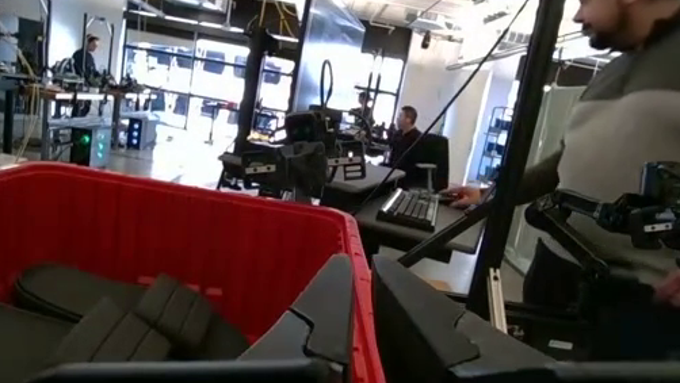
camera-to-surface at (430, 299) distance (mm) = 80
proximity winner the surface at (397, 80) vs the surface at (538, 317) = surface at (538, 317)
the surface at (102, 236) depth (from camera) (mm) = 592
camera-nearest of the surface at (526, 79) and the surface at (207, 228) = surface at (207, 228)
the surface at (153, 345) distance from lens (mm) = 378
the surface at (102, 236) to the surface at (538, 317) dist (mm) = 784
